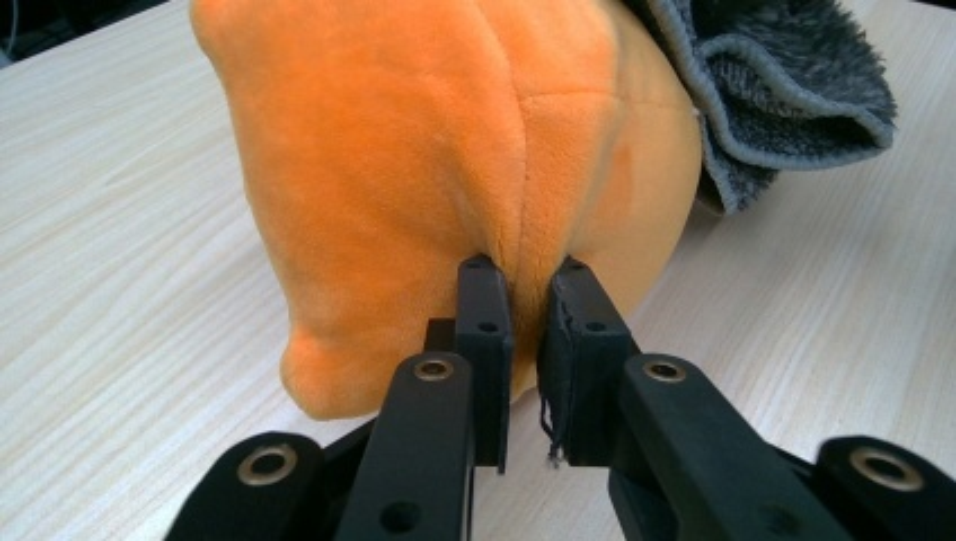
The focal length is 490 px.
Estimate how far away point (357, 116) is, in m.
0.113
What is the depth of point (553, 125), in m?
0.106
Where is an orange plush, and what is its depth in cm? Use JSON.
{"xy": [463, 129], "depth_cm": 10.9}
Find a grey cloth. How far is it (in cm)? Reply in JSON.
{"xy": [785, 127], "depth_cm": 15.9}
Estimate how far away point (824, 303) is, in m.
0.184
